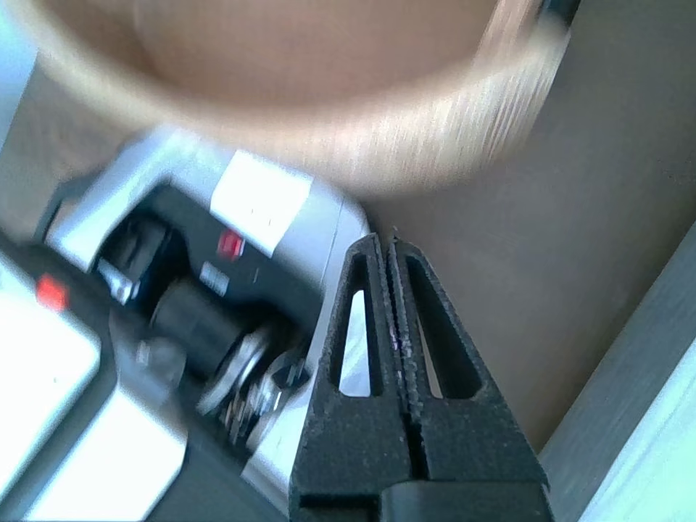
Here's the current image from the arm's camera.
Along the optical axis, the spot at pixel (323, 246) is offset behind the spot at pixel (108, 444) by 0.326 metres.
The actual distance between the spot at pixel (108, 444) and the spot at pixel (240, 272) is close to 0.362 metres.
Between the spot at pixel (266, 270) and the spot at pixel (554, 322), the one that lies farther from the camera is the spot at pixel (554, 322).
Between the spot at pixel (240, 272) and the spot at pixel (591, 241), the one closer to the camera is the spot at pixel (240, 272).
